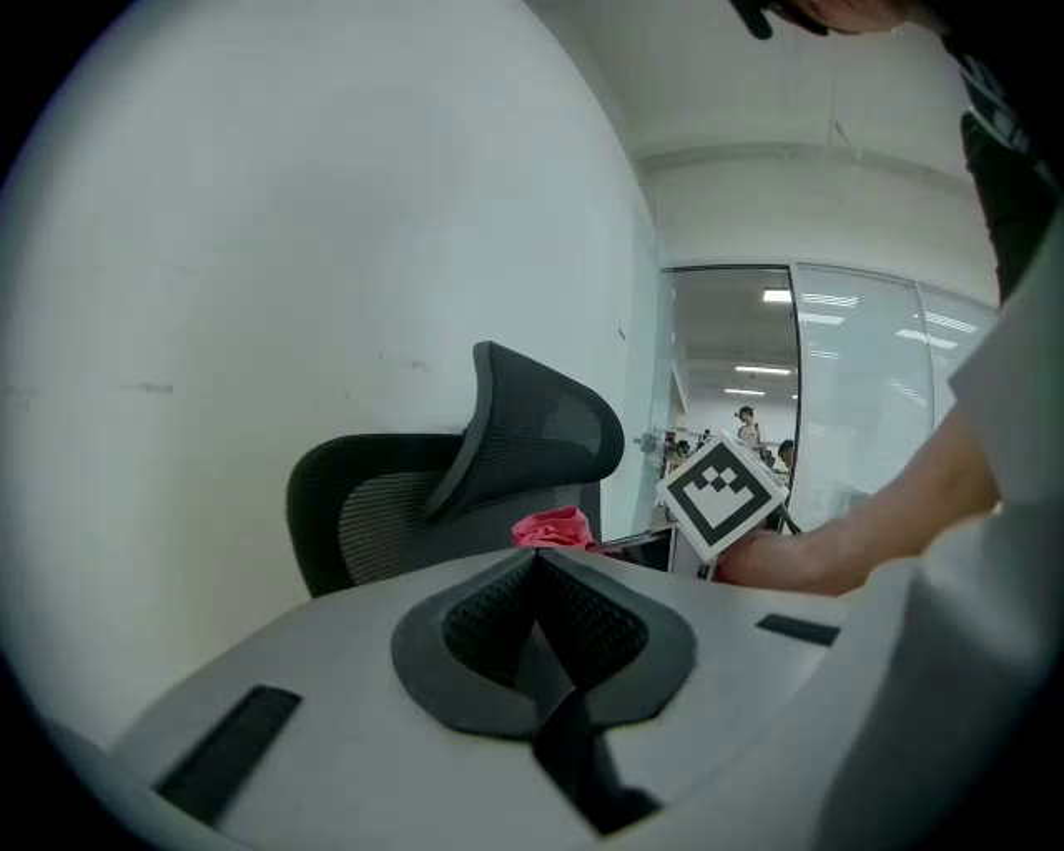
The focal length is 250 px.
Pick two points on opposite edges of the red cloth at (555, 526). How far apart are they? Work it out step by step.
True size ≈ 7.3 cm
Edge pixels: (518, 523), (591, 530)
Size in the image = √((591 − 518)² + (530 − 523)²) = 73 px
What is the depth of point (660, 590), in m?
0.067
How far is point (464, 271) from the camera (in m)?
0.336
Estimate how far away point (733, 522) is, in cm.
12.8
